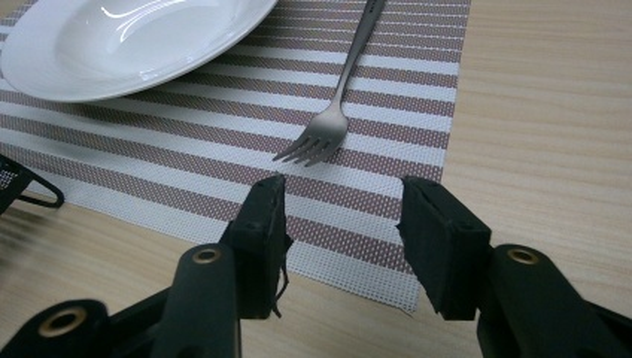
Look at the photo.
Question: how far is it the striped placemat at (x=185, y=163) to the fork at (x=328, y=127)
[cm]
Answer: 8.6 cm

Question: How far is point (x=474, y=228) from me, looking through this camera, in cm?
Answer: 6.9 cm

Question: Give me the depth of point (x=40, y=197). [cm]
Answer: 19.1 cm

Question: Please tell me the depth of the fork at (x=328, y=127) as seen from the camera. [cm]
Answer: 18.2 cm

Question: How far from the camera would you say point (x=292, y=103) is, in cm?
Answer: 20.1 cm

